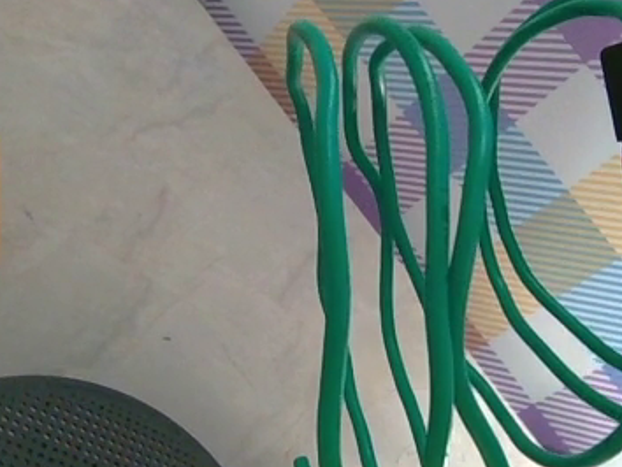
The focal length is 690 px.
depth of the spot at (283, 172)
In millimetres, please. A rough figure will do.
676 mm
I'm checking: the spot at (547, 285) further than 300 mm from the camera? True or false?
true
the depth at the spot at (99, 258)? In millimetres, please. A rough figure will do.
452 mm
